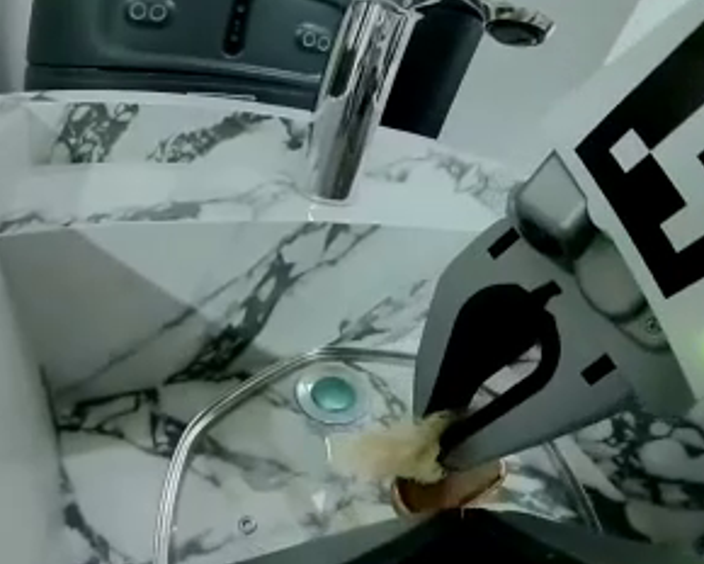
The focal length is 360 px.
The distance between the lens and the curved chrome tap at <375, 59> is 8.8 in.
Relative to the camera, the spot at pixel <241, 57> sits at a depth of 21.1 in.
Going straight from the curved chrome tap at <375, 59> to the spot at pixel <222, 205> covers 5.1 in.
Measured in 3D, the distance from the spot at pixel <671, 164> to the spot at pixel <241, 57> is 24.0 in.
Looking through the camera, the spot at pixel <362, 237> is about 10.7 in away.
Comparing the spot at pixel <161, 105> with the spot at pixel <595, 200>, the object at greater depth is the spot at pixel <161, 105>.
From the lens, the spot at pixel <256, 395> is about 11.4 in away.
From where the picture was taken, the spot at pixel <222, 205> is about 9.2 in away.
